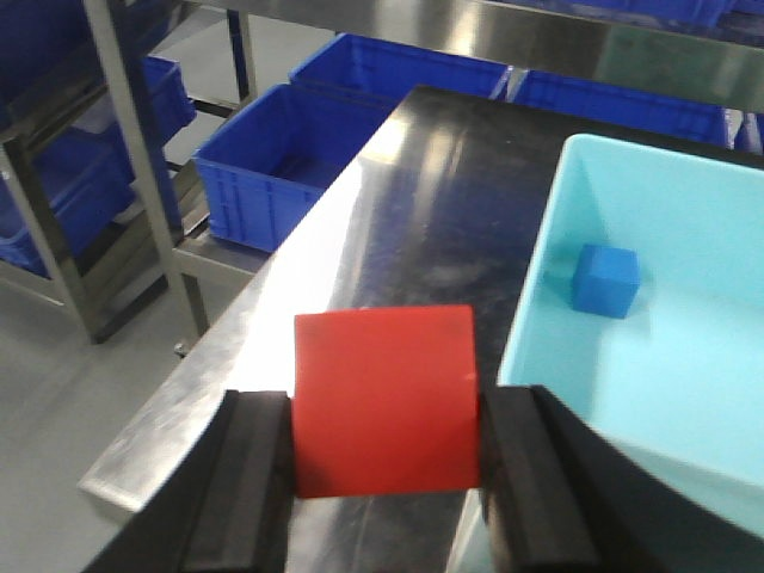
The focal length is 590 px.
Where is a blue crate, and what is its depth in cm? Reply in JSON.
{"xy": [275, 158], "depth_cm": 119.8}
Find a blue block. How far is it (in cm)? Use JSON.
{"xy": [605, 279], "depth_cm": 39.0}
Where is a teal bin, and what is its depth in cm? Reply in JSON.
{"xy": [664, 379], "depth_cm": 37.4}
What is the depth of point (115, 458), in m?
0.326
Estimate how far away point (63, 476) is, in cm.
110.5
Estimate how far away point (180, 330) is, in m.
1.378
